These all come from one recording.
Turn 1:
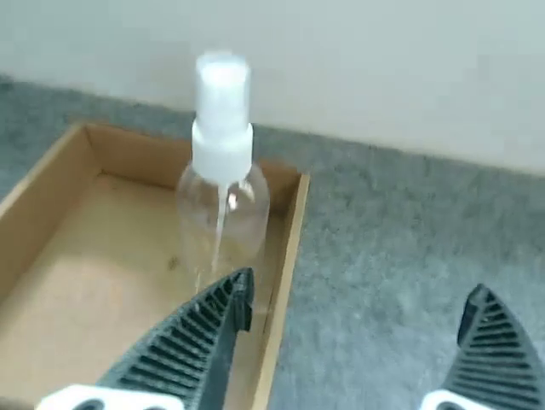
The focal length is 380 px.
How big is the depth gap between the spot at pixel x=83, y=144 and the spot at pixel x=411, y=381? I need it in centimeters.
4.4 cm
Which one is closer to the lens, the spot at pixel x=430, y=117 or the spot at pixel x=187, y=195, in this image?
The spot at pixel x=187, y=195
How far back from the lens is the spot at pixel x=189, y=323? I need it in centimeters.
9.7 cm
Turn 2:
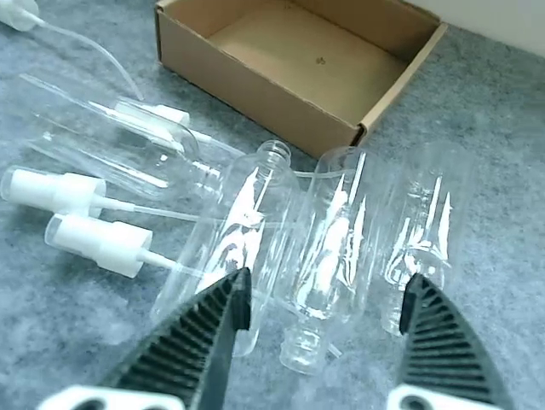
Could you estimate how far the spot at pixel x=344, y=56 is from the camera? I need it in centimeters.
32.2 cm
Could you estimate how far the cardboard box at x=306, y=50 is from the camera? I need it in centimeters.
31.7 cm
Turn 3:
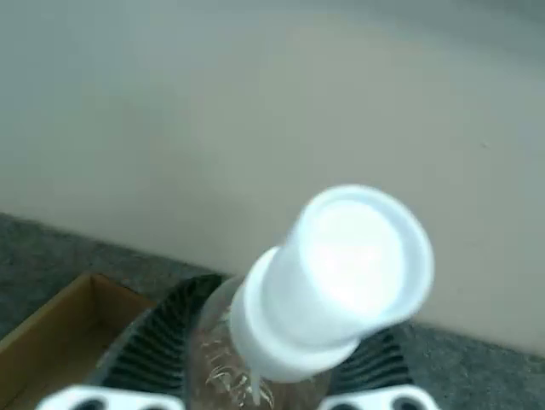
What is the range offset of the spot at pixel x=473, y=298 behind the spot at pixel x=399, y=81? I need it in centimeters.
9.1 cm
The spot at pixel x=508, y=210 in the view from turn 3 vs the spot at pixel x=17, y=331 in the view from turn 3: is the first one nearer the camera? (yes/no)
No
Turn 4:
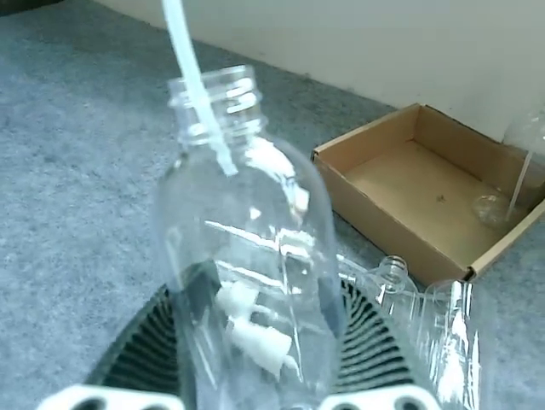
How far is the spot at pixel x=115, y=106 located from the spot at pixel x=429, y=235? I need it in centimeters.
35.1 cm
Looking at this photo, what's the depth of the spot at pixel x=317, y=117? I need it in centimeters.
44.3 cm
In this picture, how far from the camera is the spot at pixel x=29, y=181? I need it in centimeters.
33.3 cm
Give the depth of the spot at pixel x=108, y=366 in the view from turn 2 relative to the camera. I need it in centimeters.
16.2 cm
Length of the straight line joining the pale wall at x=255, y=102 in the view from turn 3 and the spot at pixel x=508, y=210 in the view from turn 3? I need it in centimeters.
17.5 cm
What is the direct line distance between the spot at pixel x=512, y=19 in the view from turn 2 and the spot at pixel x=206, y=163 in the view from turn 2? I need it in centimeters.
33.6 cm
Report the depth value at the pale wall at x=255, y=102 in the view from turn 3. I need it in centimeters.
22.7 cm
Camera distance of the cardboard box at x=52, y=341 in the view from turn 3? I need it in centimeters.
22.9 cm
